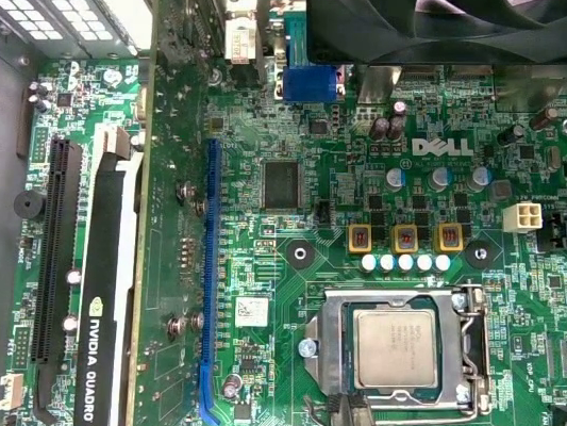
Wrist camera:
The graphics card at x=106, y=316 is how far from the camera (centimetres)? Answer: ~10.4 centimeters
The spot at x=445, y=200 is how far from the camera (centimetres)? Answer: ~17.6 centimeters
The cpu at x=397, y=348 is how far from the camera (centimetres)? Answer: ~16.0 centimeters
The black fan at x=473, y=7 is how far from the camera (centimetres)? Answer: ~12.0 centimeters
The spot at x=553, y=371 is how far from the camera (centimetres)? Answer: ~16.1 centimeters
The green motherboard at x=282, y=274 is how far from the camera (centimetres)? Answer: ~17.4 centimeters
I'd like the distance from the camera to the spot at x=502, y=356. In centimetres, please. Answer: ~16.3 centimeters
